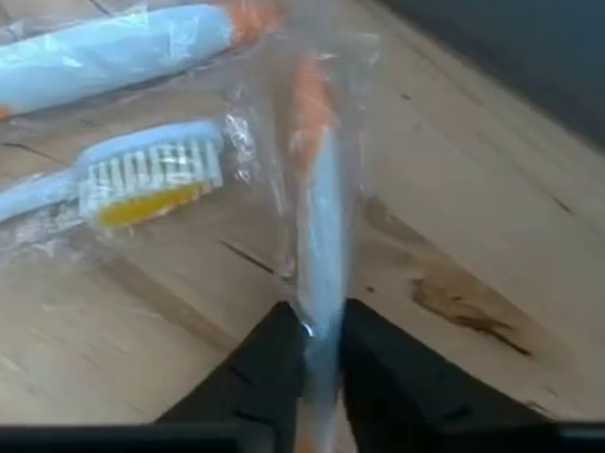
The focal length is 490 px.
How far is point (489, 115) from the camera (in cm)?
10.5
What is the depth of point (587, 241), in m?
0.106
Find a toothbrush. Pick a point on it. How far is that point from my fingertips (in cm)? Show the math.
Where the fingertips would meet: at (325, 317), depth ≈ 10.9 cm
Toothbrush: at (88, 59), depth ≈ 10.1 cm
Ahead = object depth − fingertip depth = 10.1 − 10.9 = -0.8 cm
Right of the fingertips ≈ -5.0 cm
Down from the fingertips ≈ -5.5 cm
Straight-line distance = √(ahead² + right² + down²) = √((-0.8)² + (-5.0)² + (-5.5)²) = 7.5 cm
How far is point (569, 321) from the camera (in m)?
0.106
